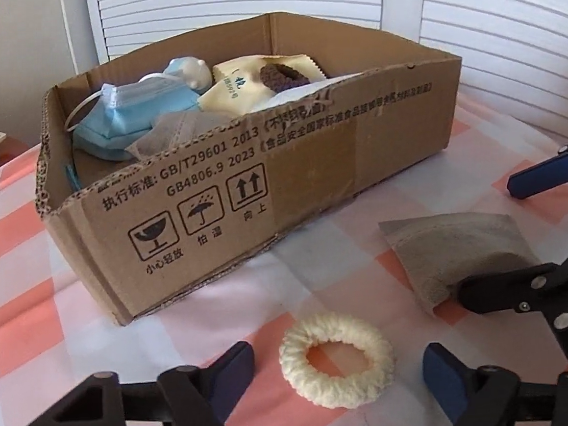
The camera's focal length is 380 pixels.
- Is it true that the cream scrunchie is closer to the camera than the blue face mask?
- yes
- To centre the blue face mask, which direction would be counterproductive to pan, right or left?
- right
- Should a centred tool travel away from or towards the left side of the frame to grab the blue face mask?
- towards
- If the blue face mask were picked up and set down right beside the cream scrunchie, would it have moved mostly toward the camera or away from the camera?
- toward the camera
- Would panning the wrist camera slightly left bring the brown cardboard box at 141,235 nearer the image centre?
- yes
